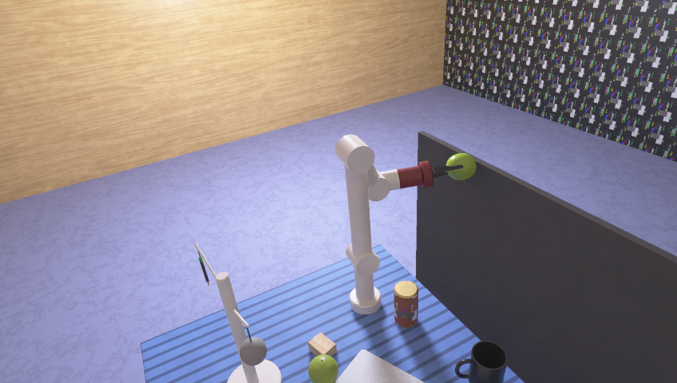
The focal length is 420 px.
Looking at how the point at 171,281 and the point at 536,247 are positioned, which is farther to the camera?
the point at 171,281

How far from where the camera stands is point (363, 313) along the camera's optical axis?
1.21m

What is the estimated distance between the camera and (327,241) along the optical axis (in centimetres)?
259.3

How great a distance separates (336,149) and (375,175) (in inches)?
5.17

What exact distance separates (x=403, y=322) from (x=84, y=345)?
1717 millimetres

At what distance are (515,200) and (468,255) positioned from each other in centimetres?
31.4

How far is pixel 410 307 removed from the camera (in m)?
1.12

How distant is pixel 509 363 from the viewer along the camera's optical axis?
4.292 ft

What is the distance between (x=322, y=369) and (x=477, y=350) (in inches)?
14.80

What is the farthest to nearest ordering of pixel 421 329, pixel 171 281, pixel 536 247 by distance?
pixel 171 281 → pixel 421 329 → pixel 536 247

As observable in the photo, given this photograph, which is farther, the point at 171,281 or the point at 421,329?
the point at 171,281

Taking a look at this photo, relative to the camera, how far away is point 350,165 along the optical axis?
966 millimetres

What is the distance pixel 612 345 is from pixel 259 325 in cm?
89.2

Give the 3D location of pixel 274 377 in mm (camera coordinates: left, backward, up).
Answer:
(161, -1051, -467)

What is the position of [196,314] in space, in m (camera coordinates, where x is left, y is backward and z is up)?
(0.729, -2.156, -0.634)

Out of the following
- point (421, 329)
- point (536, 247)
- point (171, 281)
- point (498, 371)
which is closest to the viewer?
point (498, 371)

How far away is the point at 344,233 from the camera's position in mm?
2649

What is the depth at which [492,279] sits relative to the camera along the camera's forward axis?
125.9 cm

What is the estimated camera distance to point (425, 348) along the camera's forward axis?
1.10m

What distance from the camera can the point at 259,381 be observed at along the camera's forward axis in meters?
1.05

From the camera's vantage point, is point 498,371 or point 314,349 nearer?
point 498,371

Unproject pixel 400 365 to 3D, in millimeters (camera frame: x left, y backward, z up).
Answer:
(-157, -1066, -444)

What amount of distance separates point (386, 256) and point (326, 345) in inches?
16.87
